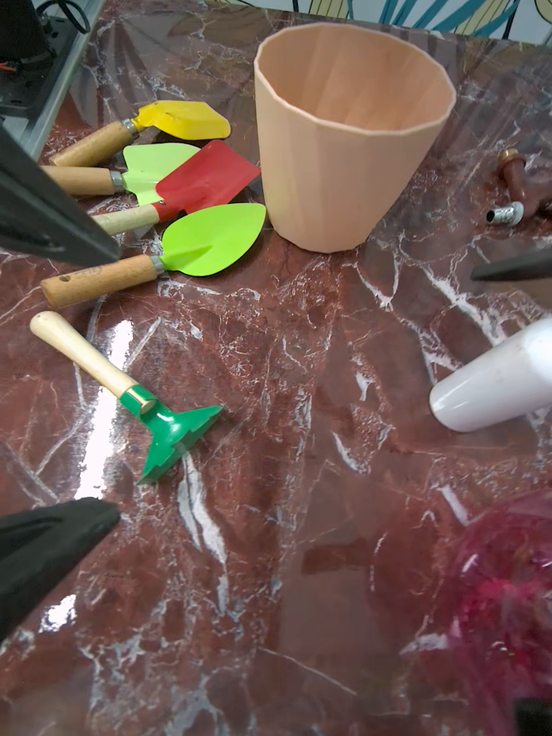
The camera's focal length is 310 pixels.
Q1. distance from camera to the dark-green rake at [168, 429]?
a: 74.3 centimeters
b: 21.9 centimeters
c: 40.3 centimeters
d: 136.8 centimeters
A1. b

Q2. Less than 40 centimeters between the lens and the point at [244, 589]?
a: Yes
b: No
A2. a

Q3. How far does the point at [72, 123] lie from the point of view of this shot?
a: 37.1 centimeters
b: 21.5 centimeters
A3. a

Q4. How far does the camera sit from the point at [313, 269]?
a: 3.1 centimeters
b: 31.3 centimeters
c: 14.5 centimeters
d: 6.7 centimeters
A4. b

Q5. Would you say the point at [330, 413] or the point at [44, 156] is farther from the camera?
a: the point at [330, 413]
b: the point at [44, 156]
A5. b

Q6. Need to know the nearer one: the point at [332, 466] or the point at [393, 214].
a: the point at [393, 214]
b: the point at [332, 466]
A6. b

